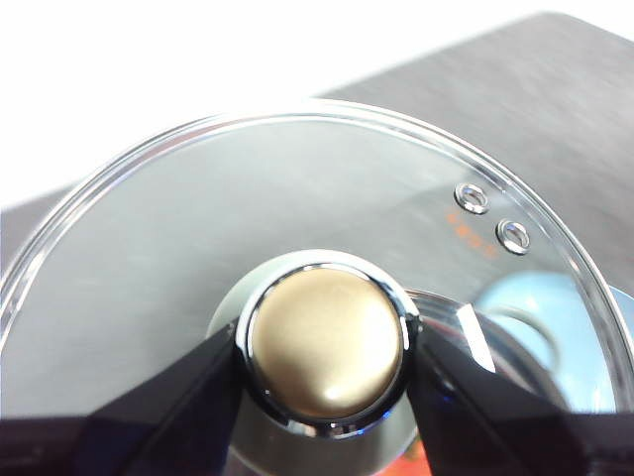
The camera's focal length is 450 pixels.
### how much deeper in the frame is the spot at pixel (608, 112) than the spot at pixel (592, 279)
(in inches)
~22.8 inches

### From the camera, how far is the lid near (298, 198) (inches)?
~23.8 inches

